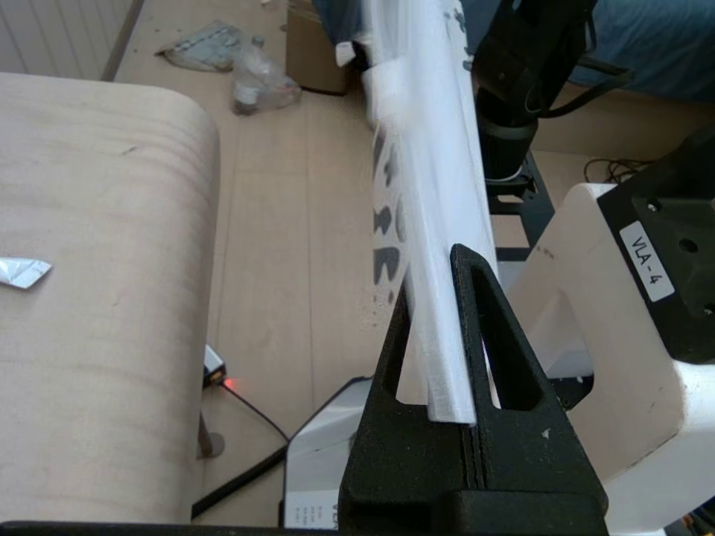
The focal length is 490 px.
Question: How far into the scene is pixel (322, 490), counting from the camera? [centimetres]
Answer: About 67.6 centimetres

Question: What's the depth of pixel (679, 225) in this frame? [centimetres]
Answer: About 20.3 centimetres

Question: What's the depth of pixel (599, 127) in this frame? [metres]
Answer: About 1.542 metres

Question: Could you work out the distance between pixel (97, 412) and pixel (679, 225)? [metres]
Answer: About 0.266 metres

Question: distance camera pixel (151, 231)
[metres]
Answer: About 0.280 metres

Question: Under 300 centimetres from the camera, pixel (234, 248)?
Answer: Yes

